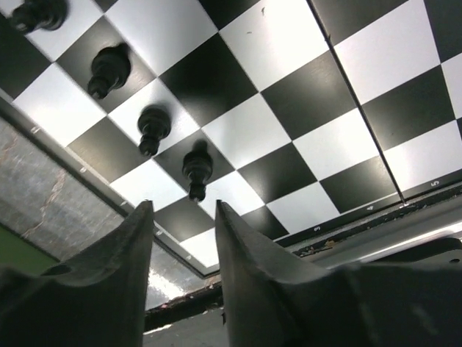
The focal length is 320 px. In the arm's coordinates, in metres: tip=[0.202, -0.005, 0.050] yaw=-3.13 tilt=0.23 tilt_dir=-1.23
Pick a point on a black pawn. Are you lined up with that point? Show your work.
Black pawn: pixel (197, 159)
Going straight down, the gripper lands at: (186, 187)
Offset right in the image: about 0.005 m
Offset up in the image: about 0.012 m
Image right, in the arm's axes = (cos(yaw), sin(yaw)) = (cos(-3.13), sin(-3.13)) = (-1.000, -0.012)
Image up, in the arm's axes = (-sin(yaw), cos(yaw)) = (0.012, -1.000)
Move = offset right * image right + offset up * image up = 0.005 * (-1.000, -0.012) + 0.012 * (0.012, -1.000) = (-0.005, -0.012) m
Goal = tip + move = (0.202, -0.005) + (-0.005, -0.012) = (0.197, -0.017) m
Distance to move = sqrt((-0.005)^2 + (-0.012)^2) = 0.013 m
Lined up (within 0.02 m)? 0.013 < 0.02, so yes
